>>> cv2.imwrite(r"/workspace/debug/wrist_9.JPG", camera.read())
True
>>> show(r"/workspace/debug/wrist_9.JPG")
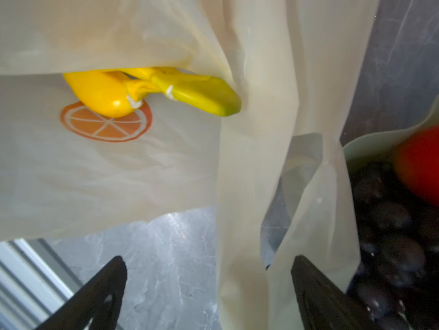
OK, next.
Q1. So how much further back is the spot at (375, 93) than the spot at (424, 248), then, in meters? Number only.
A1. 0.065

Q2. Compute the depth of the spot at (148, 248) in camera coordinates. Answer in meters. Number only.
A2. 0.206

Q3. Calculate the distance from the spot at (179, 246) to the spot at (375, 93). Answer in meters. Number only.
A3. 0.244

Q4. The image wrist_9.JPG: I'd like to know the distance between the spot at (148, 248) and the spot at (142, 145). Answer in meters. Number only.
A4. 0.110

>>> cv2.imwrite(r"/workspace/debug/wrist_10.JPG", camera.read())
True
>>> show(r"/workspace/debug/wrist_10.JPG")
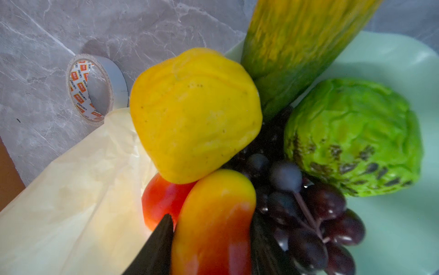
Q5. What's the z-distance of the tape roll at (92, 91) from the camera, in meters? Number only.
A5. 0.248

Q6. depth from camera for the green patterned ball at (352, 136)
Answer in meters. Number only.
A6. 0.076

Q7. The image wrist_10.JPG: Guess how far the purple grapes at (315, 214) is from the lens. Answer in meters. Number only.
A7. 0.083

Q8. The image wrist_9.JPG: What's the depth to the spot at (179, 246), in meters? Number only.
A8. 0.207

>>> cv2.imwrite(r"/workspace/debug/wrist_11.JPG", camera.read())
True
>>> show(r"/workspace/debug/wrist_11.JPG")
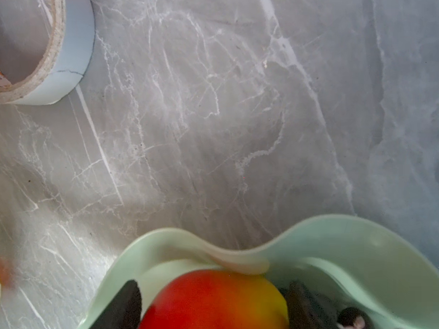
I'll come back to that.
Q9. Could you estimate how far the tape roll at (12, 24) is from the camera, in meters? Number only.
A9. 0.160

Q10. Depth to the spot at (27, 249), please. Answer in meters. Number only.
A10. 0.185

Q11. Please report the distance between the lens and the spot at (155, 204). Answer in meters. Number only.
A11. 0.160

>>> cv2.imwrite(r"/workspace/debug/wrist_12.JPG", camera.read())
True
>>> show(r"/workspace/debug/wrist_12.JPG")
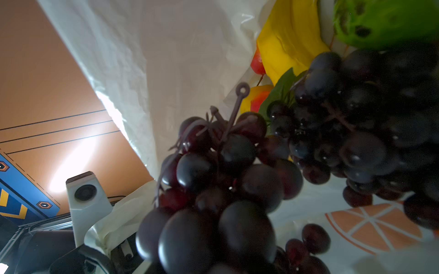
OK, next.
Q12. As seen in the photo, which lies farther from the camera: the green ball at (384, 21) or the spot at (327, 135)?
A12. spot at (327, 135)

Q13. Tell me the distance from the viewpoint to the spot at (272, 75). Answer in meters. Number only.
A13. 0.182

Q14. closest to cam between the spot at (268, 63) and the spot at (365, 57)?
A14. spot at (365, 57)

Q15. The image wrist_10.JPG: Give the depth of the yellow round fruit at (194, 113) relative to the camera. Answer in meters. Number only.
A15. 0.070

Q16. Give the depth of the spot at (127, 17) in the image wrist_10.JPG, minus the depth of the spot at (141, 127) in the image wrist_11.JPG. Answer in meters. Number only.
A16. 0.044

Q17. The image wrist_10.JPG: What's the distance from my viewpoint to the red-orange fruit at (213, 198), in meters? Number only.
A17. 0.077

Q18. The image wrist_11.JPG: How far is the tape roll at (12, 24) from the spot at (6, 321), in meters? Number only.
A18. 0.215

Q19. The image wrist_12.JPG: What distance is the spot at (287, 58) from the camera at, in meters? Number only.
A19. 0.149

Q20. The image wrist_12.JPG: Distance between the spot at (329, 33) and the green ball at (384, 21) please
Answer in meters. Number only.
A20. 0.102

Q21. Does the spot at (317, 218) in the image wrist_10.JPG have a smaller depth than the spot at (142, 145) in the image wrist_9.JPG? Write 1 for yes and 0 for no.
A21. 1

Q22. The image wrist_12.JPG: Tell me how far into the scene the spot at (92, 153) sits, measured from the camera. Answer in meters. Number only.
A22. 0.522

